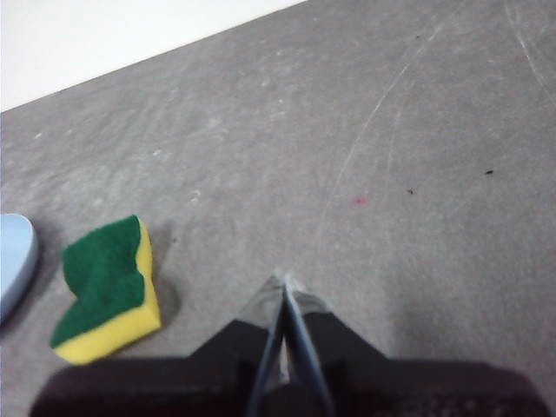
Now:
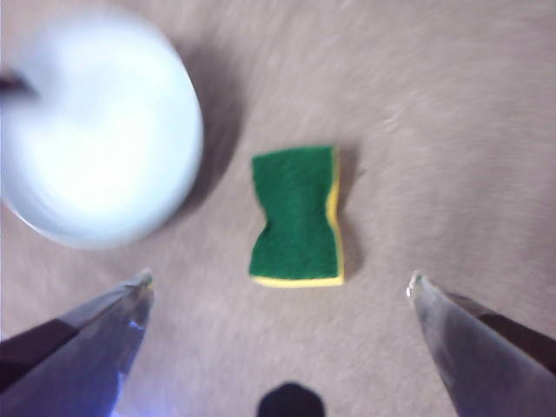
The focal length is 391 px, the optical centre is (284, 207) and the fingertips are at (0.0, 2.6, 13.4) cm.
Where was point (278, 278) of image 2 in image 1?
[80, 331]
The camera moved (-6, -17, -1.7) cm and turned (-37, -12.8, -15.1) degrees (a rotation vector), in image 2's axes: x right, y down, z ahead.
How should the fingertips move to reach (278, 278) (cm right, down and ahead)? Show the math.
Same point in image 1: (80, 331)
Lens distortion: small
Without the rotation = (80, 331) rotated by (37, 12.8, 15.1) degrees = (186, 26)
Shift in y = 26 - 278 = -252 px
Pixels from centre = 26 - 207 = -181 px
Depth = (focal length * move down - pixels from centre * move ahead) / shift = (391 * (-17) - (-181) * (-1.7)) / (-252) = (-6647 - 307.7) / (-252) = -6954.7 / (-252) = 27.6 cm
Right of the camera = (x - centre x) * depth / focal length = (278 - 284) * 27.6 / 391 = -0.4 cm
Down from the camera = (y - centre y) * depth / focal length = (278 - 207) * 27.6 / 391 = 5.0 cm
Offset = (right, down, depth) - fingertips = (-0.4, 5.0, 27.6) - (0.0, 2.6, 13.4) = (-0.4, 2.4, 14.2) cm
Between the fingers? no
